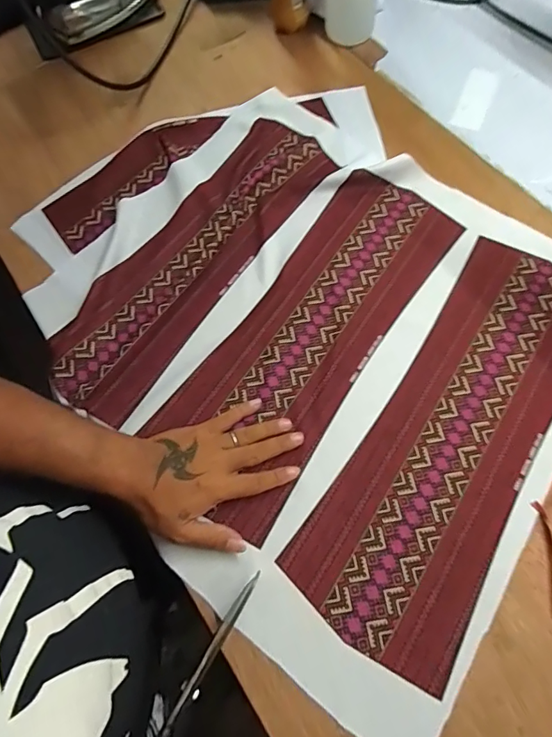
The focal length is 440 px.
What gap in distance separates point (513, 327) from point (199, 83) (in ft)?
1.944

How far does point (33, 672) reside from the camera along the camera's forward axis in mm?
290

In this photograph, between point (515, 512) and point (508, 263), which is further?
point (508, 263)

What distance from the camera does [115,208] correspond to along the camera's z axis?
0.576 m

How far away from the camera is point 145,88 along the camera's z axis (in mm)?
634

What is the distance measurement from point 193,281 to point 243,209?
0.398 ft

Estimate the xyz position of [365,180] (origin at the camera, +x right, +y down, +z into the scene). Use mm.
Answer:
(121, -254, 565)

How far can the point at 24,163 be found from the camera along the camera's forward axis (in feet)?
2.031

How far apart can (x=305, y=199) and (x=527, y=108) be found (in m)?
0.372

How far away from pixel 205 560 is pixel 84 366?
24.9 centimetres

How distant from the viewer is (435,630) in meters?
0.420

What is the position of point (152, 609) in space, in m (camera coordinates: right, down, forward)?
(-0.125, 0.240, 0.485)

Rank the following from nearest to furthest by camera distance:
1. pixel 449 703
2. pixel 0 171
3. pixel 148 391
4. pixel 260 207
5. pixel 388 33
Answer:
pixel 449 703
pixel 148 391
pixel 260 207
pixel 0 171
pixel 388 33

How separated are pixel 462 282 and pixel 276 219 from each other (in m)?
0.246

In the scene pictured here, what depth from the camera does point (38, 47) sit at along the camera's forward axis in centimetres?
69.5

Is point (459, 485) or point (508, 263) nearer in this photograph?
point (459, 485)

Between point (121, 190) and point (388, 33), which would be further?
point (388, 33)

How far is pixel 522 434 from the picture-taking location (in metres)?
0.466

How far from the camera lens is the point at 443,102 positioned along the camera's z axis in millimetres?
716

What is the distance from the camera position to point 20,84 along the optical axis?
2.089ft

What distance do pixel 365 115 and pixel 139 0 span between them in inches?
17.70

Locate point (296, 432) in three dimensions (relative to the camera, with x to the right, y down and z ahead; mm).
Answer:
(22, 64, 471)

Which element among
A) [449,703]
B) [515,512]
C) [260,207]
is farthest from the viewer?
[260,207]
